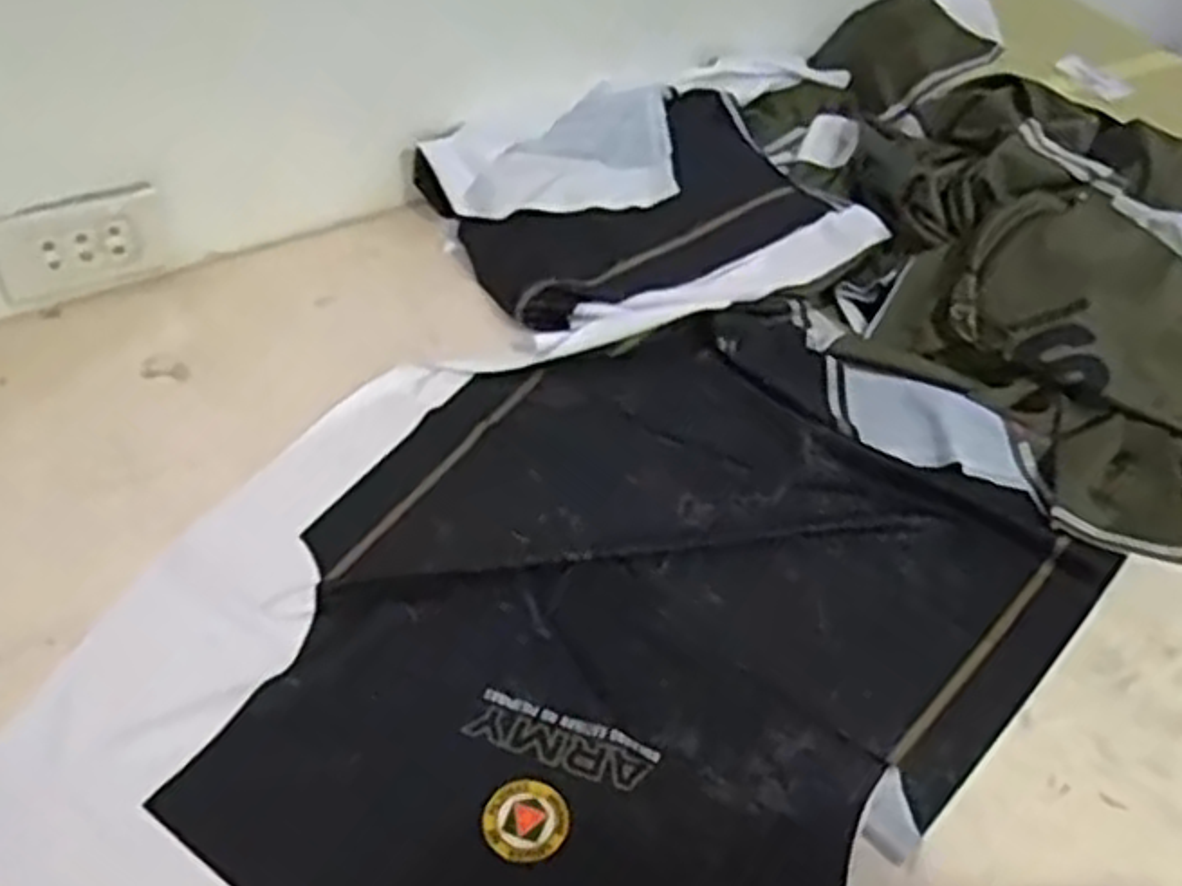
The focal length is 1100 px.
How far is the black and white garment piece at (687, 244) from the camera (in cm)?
93.1
